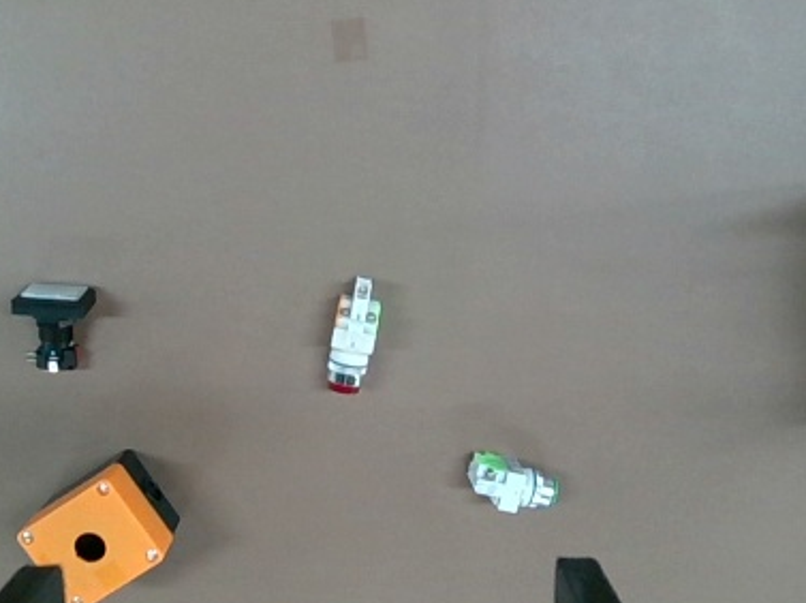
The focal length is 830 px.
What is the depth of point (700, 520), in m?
0.648
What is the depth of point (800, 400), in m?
0.637
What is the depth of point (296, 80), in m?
0.593
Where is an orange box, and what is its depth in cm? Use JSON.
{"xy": [107, 531], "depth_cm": 56.6}
